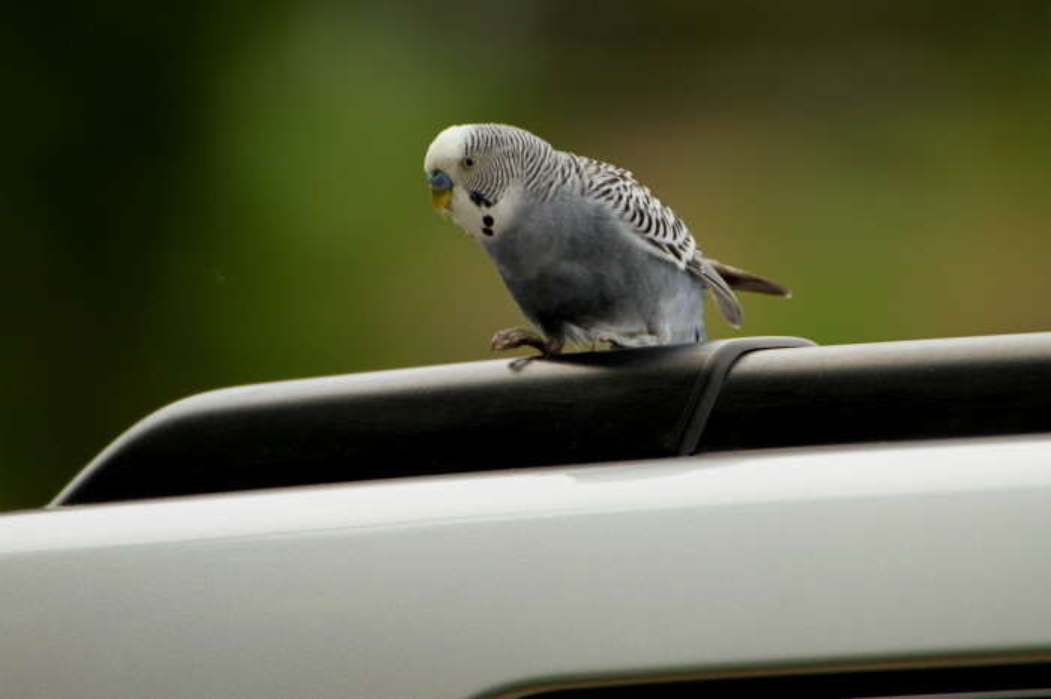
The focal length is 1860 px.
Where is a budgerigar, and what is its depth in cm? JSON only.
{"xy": [577, 242], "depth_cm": 59.6}
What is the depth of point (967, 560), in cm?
35.5
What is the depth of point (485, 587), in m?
0.369
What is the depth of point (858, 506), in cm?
36.0
